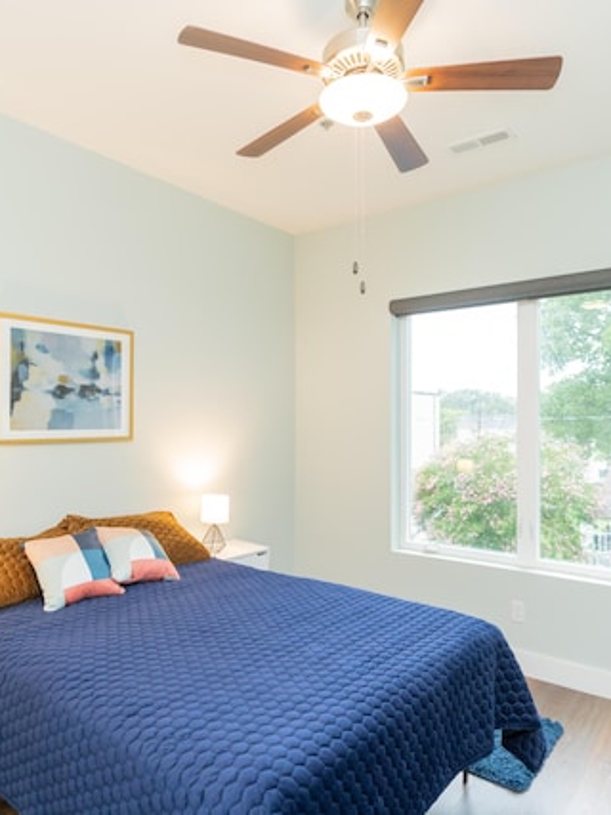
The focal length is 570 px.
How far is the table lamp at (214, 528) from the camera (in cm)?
351.8
